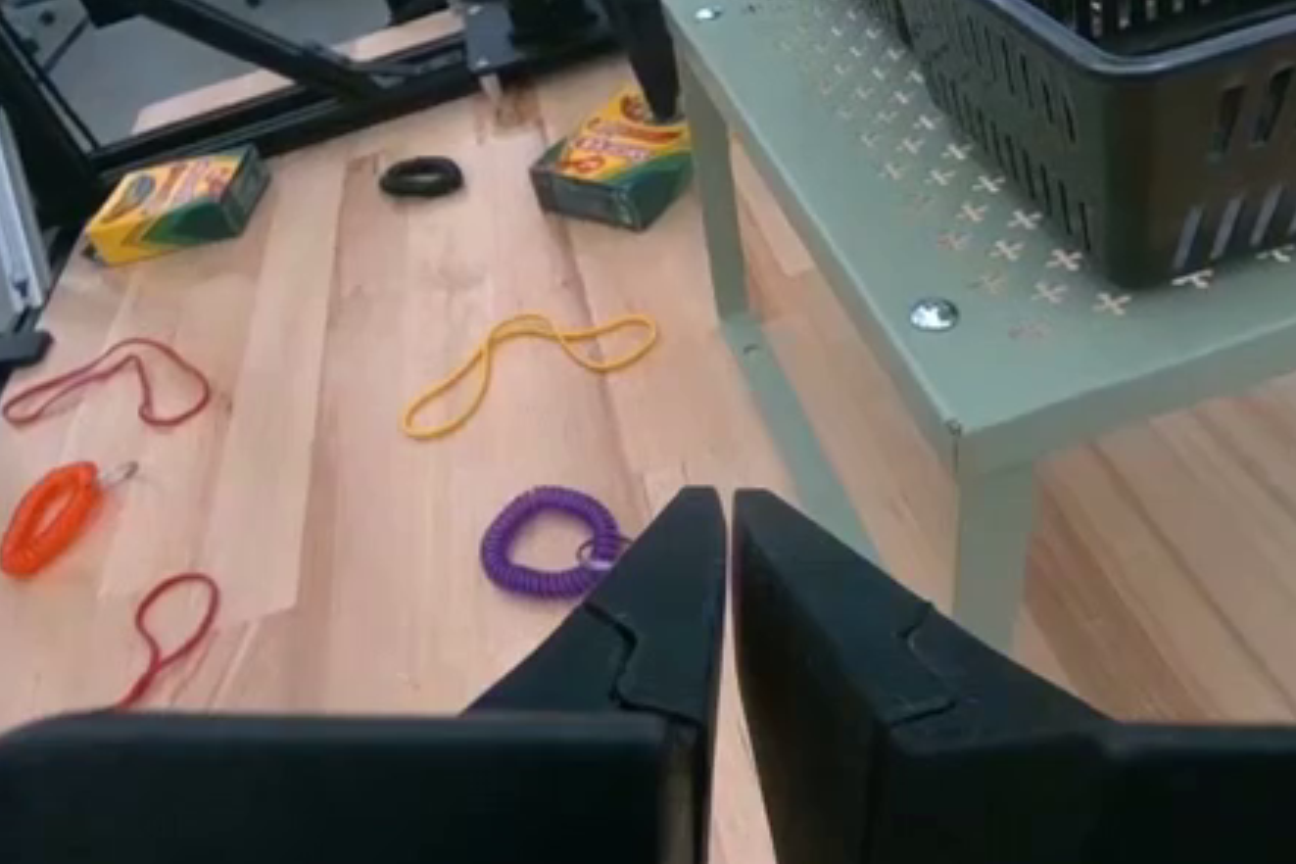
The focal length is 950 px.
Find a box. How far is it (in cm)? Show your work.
Pixel: (180, 204)
Opposite edges: (85, 228), (264, 183)
Span in pixels = √((264 − 85)² + (228 − 183)²) = 185 px
True span ≈ 11.5 cm
Distance = focal length × true span ÷ span in pixels = 950 × 11.5 ÷ 185 = 59.1 cm
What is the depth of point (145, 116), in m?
0.778
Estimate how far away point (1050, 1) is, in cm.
22.7
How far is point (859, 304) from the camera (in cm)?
19.4
